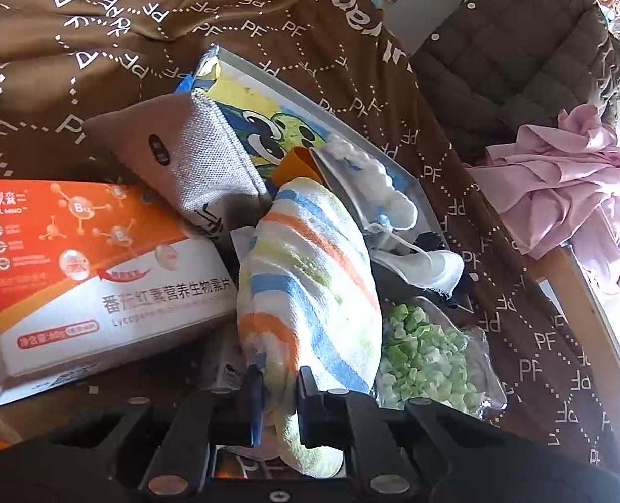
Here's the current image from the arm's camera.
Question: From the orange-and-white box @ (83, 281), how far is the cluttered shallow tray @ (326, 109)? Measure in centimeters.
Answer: 45.8 cm

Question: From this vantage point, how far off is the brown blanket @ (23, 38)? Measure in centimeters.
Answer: 17.4 cm

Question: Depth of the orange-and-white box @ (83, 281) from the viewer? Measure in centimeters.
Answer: 12.0 cm

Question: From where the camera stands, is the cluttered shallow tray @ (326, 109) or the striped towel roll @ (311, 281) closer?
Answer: the striped towel roll

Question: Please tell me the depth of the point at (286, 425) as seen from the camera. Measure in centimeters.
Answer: 12.7 cm

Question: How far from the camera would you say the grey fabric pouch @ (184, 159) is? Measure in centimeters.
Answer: 14.8 cm

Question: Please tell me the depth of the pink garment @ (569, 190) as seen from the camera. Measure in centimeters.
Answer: 54.9 cm

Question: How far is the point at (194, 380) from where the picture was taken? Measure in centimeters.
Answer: 18.0 cm

